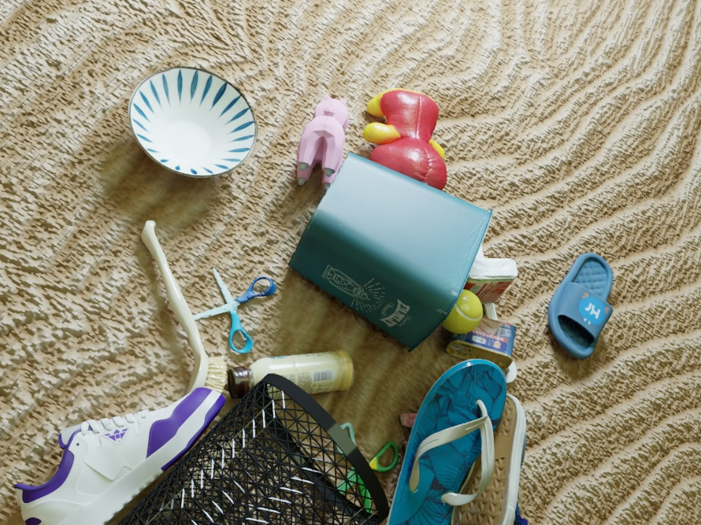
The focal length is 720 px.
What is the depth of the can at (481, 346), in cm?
109.7
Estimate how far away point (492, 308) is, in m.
1.16
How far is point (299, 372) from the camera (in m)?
0.93
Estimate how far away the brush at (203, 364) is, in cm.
93.2
